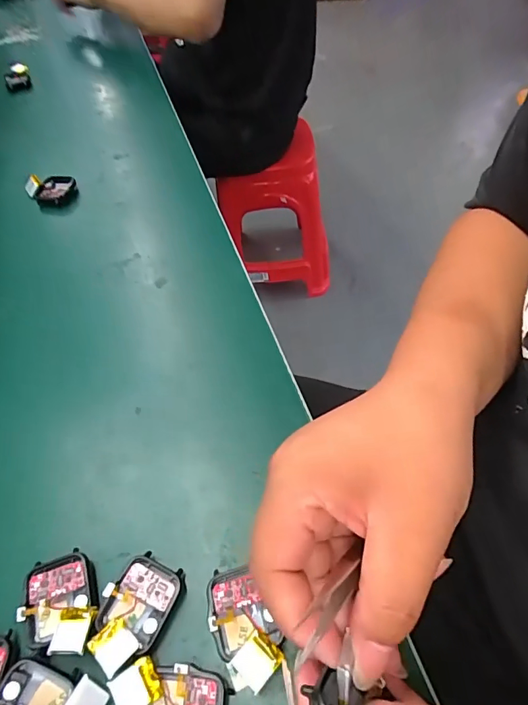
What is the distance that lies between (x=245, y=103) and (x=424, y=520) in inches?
41.52

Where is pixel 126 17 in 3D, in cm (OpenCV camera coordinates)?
(-25.2, -61.1, 79.6)

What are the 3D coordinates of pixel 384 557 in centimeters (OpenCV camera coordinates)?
(4.6, 7.7, 16.5)

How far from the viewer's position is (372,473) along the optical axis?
174mm

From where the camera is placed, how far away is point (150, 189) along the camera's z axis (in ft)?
1.662

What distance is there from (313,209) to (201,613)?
1.114 meters

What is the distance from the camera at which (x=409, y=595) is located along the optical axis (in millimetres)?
162

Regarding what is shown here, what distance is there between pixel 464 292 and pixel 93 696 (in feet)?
0.969

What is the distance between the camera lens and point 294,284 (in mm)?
1352

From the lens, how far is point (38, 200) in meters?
0.497

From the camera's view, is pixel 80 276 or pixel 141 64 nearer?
pixel 80 276

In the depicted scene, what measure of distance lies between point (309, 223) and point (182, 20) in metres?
0.603

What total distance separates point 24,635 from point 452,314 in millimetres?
296

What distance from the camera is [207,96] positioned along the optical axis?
3.261ft

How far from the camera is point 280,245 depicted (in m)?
1.608

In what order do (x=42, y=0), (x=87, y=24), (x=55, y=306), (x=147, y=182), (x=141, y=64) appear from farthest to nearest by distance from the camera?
(x=42, y=0) > (x=87, y=24) > (x=141, y=64) > (x=147, y=182) > (x=55, y=306)

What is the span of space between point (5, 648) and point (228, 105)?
42.54 inches

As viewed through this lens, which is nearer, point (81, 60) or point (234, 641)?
point (234, 641)

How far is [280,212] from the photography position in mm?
1564

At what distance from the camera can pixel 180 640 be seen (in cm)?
24.0

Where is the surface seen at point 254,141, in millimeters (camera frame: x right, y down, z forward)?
(-23, -497, 1031)

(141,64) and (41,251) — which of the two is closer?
(41,251)

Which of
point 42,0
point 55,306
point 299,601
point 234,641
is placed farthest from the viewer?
point 42,0
